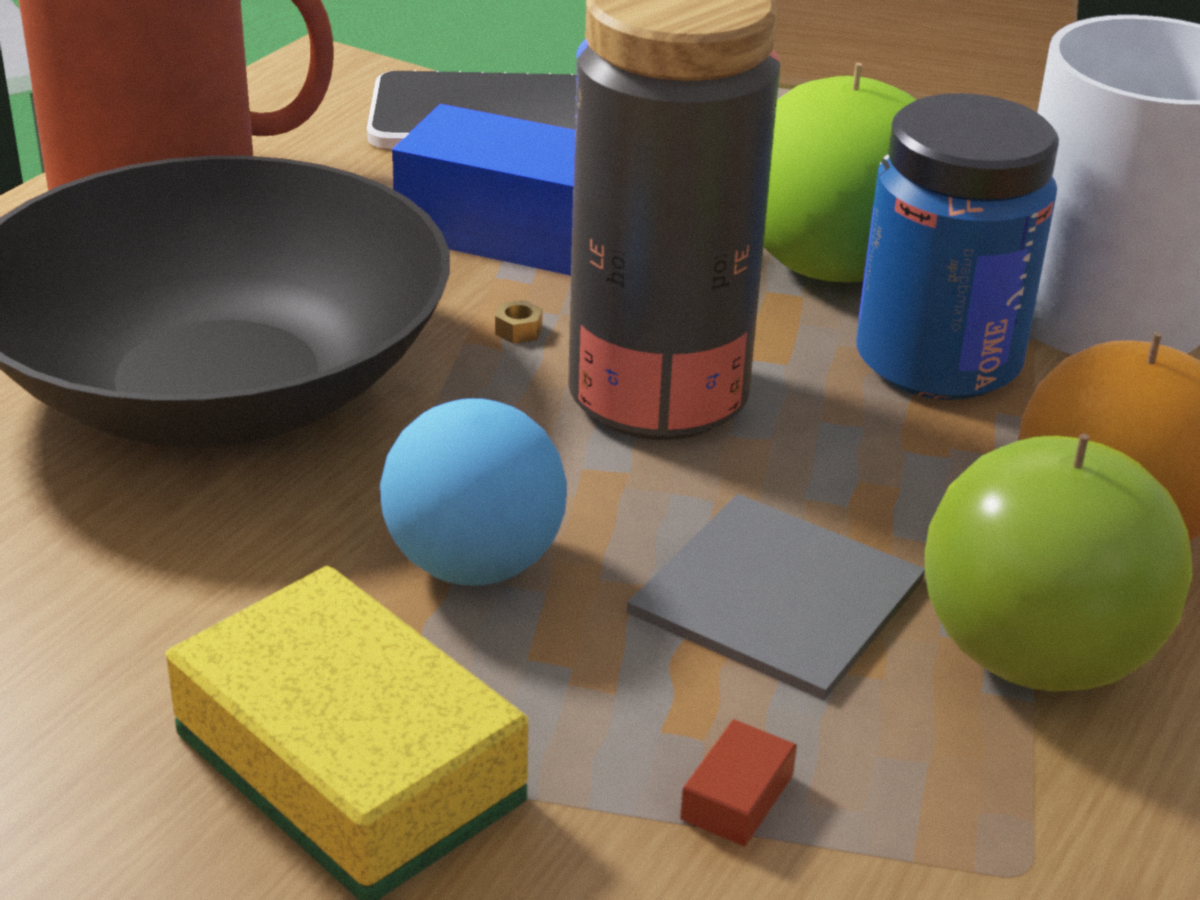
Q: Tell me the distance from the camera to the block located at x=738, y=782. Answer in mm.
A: 494
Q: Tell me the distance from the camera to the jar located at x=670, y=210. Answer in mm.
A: 586
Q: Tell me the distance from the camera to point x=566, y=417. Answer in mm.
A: 654
